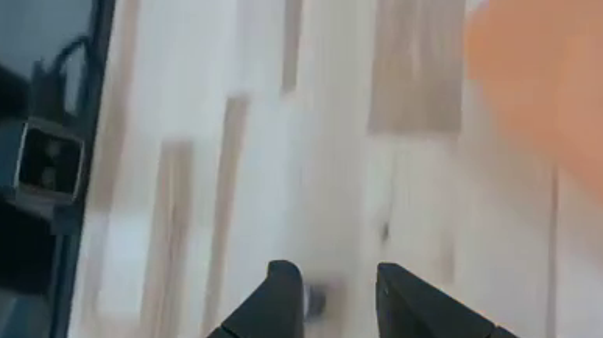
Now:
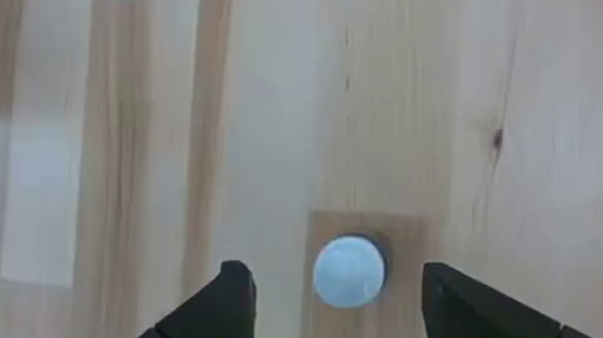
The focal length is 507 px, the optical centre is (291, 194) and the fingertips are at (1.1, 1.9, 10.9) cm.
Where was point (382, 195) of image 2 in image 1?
[320, 262]
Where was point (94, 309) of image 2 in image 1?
[151, 335]
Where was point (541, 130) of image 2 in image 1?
[409, 226]
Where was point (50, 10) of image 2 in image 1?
[136, 151]
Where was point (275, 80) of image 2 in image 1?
[261, 195]
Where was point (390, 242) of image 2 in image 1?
[323, 290]
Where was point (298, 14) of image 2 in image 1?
[276, 157]
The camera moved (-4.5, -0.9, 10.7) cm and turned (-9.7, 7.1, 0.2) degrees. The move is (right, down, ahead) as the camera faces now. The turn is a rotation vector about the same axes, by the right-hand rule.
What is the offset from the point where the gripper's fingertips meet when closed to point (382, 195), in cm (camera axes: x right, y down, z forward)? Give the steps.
Same point in image 1: (320, 262)
Lens distortion: small
Corrected for the turn = (320, 262) rotated by (9.7, -7.1, -0.2) degrees = (257, 176)
Parallax in x = 257 − 382 = -125 px
Pixels from centre = 257 − 291 = -34 px
Depth = (focal length × move right − pixels from centre × move ahead) ÷ parallax = (507 × (-4.5) − (-34) × 10.7) ÷ (-125) = (-2281.5 − (-363.8)) ÷ (-125) = -1917.7 ÷ (-125) = 15.3 cm
Right of the camera = (x − centre x) × depth ÷ focal length = (382 − 291) × 15.3 ÷ 507 = 2.7 cm
Down from the camera = (y − centre y) × depth ÷ focal length = (195 − 194) × 15.3 ÷ 507 = 0.0 cm
From the fingertips = (right, down, depth) − fingertips = (2.7, 0.0, 15.3) − (1.1, 1.9, 10.9) = (1.6, -1.9, 4.4) cm
Between the fingers? no
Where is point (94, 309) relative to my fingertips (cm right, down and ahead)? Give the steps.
Same point in image 1: (151, 335)
Lens distortion: small
Corrected for the turn = (151, 335) rotated by (9.7, -7.1, -0.2) degrees = (87, 250)
Parallax in y = 250 − 309 = -59 px
Pixels from centre = 250 − 194 = 56 px
Depth = (focal length × move down − pixels from centre × move ahead) ÷ parallax = (507 × (-0.9) − 56 × 10.7) ÷ (-59) = (-456.3 − 599.2) ÷ (-59) = -1055.5 ÷ (-59) = 17.9 cm
Right of the camera = (x − centre x) × depth ÷ focal length = (94 − 291) × 17.9 ÷ 507 = -7.0 cm
Down from the camera = (y − centre y) × depth ÷ focal length = (309 − 194) × 17.9 ÷ 507 = 4.1 cm
From the fingertips = (right, down, depth) − fingertips = (-7.0, 4.1, 17.9) − (1.1, 1.9, 10.9) = (-8.1, 2.2, 7.0) cm
Between the fingers? no
